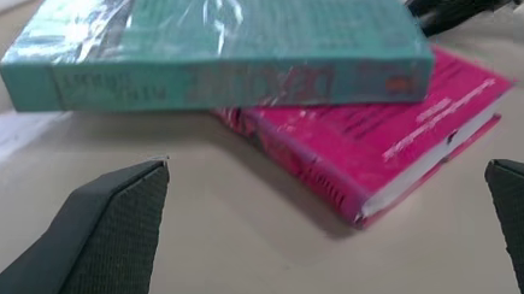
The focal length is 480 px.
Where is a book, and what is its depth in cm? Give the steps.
Pixel: (181, 31)
Endpoints: (18, 36), (419, 29)
Apparent span = sqrt((419 - 18)^2 + (36 - 29)^2) = 401 px
Physical span ≈ 23.7 cm
Depth = focal length * physical span / apparent span = 480 * 23.7 / 401 = 28.4 cm
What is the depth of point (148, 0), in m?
0.314
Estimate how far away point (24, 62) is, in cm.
25.0
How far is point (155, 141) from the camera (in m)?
0.277
